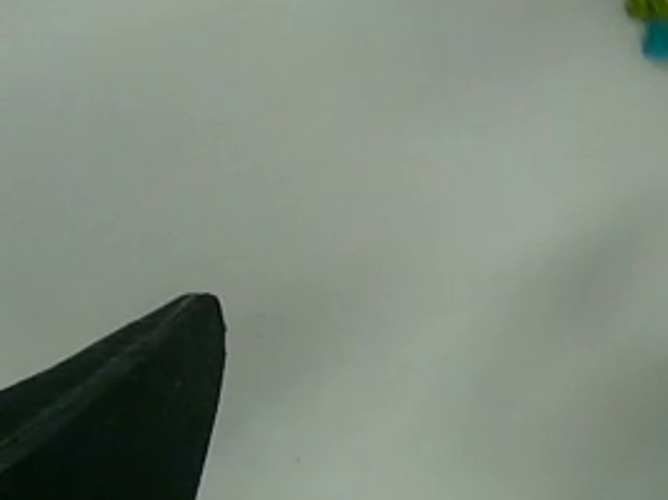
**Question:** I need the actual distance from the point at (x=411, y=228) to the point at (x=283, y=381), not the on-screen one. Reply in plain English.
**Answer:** Straight line: 0.085 m.

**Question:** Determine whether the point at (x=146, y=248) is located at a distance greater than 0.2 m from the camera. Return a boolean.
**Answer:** true

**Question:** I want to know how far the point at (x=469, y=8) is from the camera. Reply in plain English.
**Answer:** Its depth is about 0.421 m.

